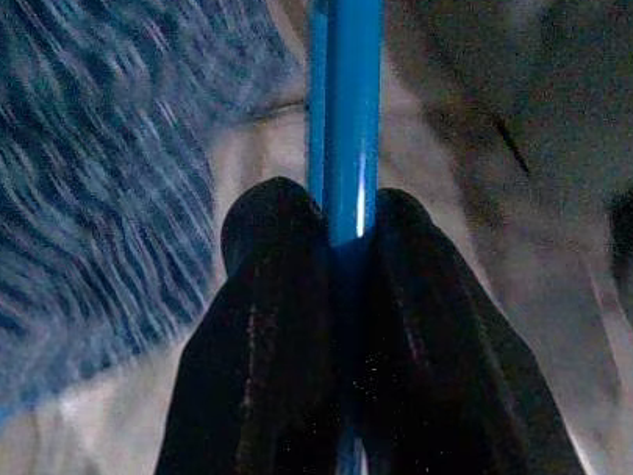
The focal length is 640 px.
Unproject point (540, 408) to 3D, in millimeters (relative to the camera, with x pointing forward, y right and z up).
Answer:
(64, 22, -17)

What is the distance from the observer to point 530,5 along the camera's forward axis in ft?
2.163

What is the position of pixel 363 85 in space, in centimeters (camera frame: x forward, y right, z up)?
(7.4, 0.6, 1.8)

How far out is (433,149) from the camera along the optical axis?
3.059 ft

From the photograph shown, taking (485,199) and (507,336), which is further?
(485,199)

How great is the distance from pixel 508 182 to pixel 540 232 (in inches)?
3.26

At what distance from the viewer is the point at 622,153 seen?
69.9 centimetres

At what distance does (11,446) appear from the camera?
772mm

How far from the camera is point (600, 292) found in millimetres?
863

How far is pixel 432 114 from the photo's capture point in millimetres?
953

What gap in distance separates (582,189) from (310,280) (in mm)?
797

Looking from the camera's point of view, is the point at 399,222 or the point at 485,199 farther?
the point at 485,199

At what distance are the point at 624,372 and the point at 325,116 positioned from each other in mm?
864

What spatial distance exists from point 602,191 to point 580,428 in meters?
0.290

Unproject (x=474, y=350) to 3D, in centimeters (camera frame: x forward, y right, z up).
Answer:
(6.5, 1.6, -1.1)

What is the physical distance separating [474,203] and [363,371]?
85.4 centimetres

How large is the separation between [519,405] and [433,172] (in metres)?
0.877

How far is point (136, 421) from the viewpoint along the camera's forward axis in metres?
0.785

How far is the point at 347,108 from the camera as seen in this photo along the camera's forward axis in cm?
7.4

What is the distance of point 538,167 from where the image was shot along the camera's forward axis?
0.853 meters
